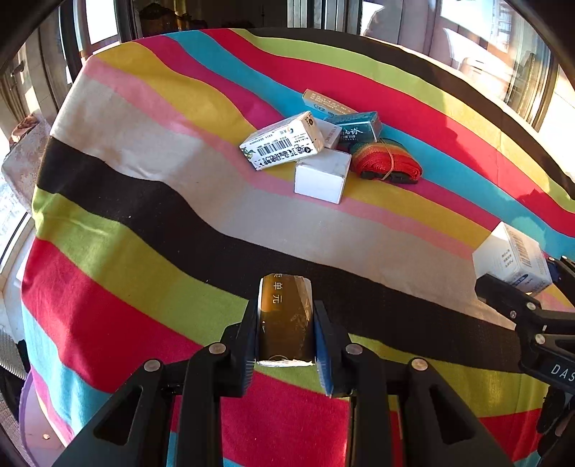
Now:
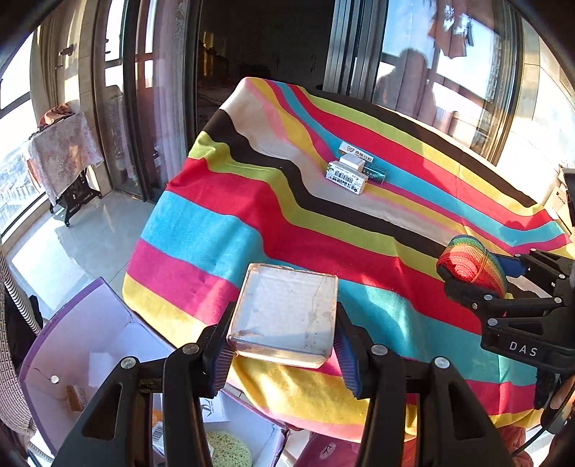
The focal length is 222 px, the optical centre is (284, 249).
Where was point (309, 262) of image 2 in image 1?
hidden
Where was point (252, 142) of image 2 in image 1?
[111, 159]
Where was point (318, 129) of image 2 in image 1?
[257, 84]
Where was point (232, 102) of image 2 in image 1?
[62, 114]
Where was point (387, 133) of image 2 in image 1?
[386, 77]
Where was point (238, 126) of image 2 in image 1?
[83, 146]
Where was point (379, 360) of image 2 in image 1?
on the gripper
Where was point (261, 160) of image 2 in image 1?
[114, 199]
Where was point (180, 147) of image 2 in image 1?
hidden
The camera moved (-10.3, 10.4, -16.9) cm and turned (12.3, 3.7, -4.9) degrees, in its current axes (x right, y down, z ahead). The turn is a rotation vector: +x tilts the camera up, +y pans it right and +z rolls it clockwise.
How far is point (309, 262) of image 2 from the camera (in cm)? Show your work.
In image 1: hidden, so can't triangulate
Depth: about 23.4 cm
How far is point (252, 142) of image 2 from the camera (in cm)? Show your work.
In image 1: (111, 159)
Lens distortion: too large to triangulate
Depth: about 31.1 cm
